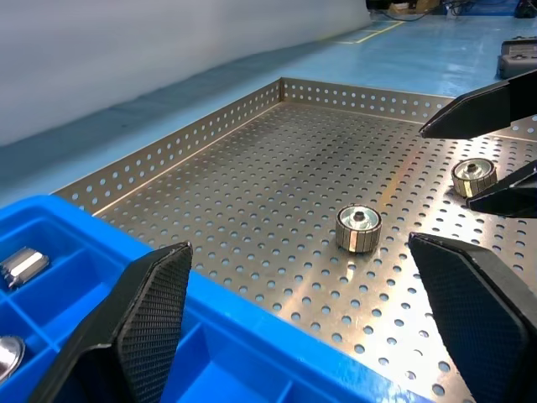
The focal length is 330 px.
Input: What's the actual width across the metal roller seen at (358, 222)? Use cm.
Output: 3.3 centimetres.
